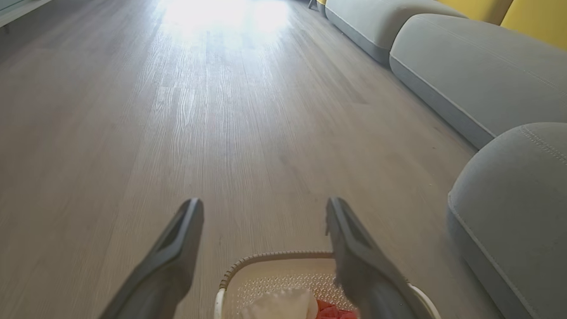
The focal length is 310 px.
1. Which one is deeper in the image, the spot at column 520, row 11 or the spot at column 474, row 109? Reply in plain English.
Between the spot at column 474, row 109 and the spot at column 520, row 11, the object deeper in the scene is the spot at column 520, row 11.
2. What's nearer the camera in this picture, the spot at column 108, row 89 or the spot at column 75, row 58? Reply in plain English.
Out of the spot at column 108, row 89 and the spot at column 75, row 58, closest to the camera is the spot at column 108, row 89.
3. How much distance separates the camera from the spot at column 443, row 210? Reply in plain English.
The camera depth at the spot at column 443, row 210 is 89 centimeters.
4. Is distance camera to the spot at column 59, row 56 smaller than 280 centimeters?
yes
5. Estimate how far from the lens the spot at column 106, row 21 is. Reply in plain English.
The spot at column 106, row 21 appears at a camera distance of 174 centimeters.
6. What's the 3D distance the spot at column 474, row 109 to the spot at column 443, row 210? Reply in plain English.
The spot at column 443, row 210 lies at a distance from the spot at column 474, row 109 of about 50 centimeters.
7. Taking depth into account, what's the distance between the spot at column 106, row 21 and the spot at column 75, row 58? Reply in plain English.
The spot at column 75, row 58 lies at a distance from the spot at column 106, row 21 of about 58 centimeters.
